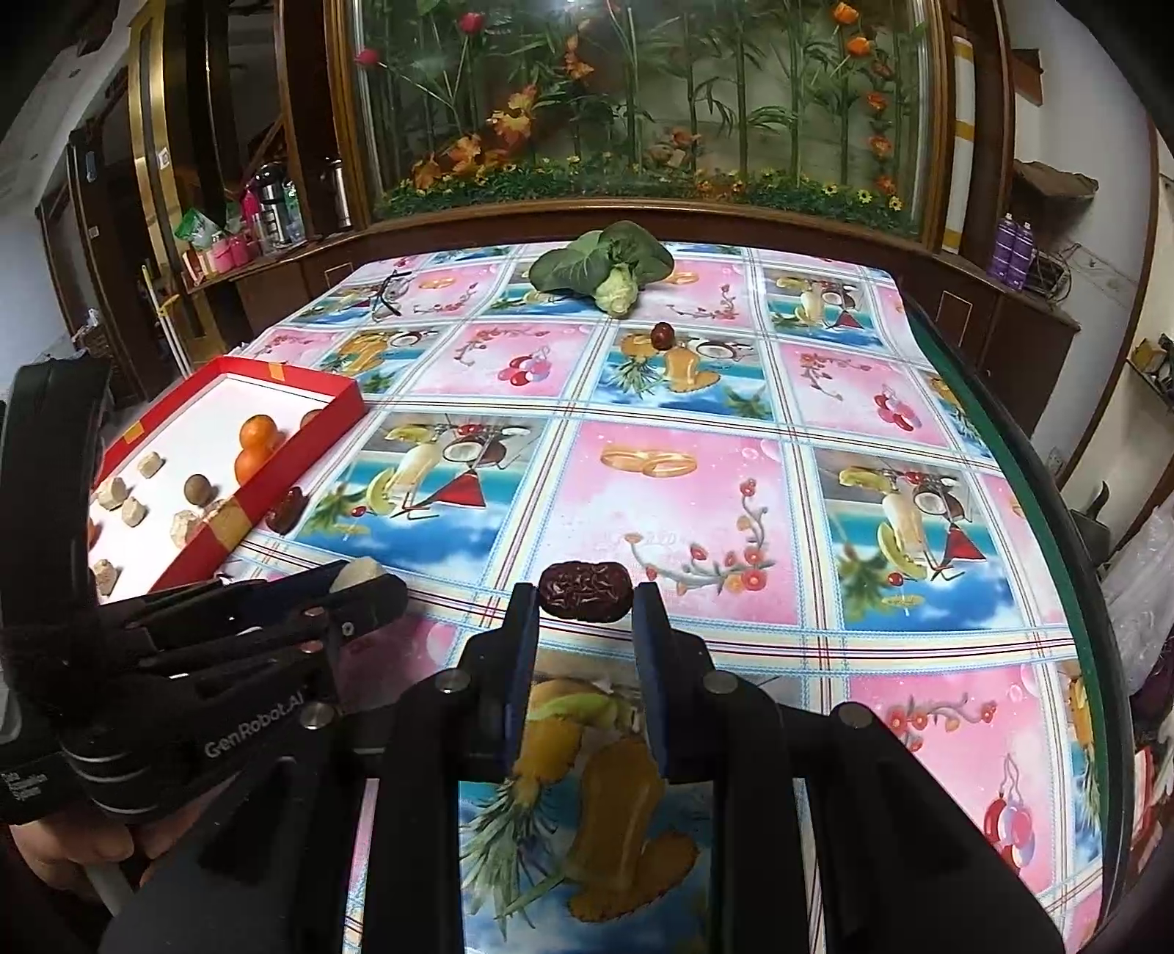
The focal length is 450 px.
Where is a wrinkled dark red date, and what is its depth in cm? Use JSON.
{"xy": [572, 591], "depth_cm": 10.9}
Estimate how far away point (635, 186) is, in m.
1.03
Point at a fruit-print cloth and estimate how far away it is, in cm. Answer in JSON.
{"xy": [817, 511], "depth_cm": 21.0}
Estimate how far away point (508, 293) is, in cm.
45.6
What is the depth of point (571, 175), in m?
1.05
